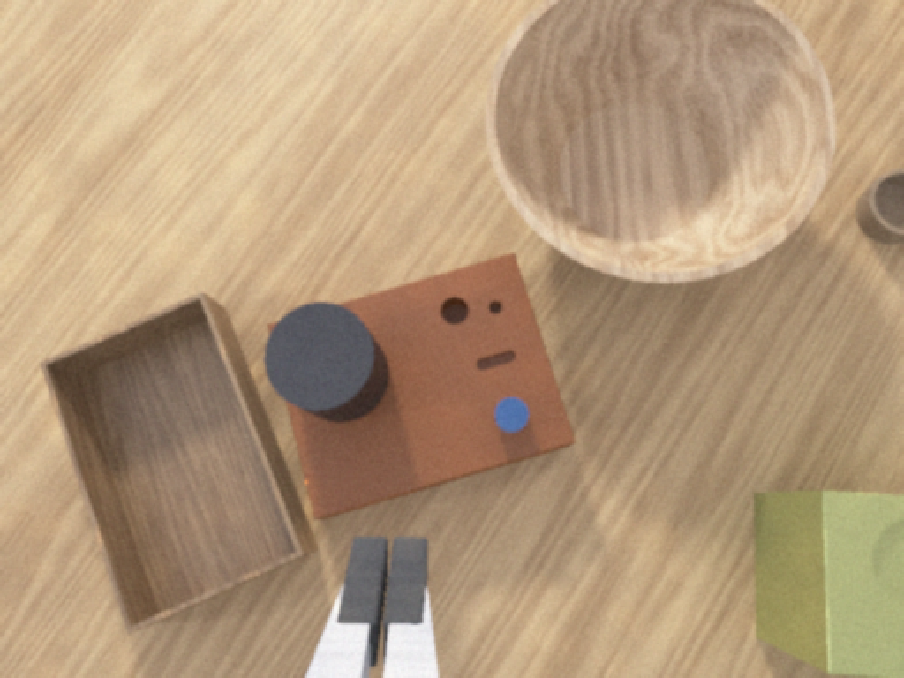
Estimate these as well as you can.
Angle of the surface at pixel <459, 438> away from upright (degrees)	90
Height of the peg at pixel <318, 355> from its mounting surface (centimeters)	5
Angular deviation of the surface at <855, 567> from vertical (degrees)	90
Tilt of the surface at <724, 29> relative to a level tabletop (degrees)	63
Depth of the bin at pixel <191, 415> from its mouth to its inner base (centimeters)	3
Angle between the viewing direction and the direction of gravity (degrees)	12
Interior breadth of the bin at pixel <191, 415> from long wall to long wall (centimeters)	7
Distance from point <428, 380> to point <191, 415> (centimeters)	12
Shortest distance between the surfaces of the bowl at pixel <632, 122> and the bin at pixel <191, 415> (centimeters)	14
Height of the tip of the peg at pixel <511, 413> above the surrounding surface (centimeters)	1
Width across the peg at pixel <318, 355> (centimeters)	4
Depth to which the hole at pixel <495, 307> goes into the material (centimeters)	1
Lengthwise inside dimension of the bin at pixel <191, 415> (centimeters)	12
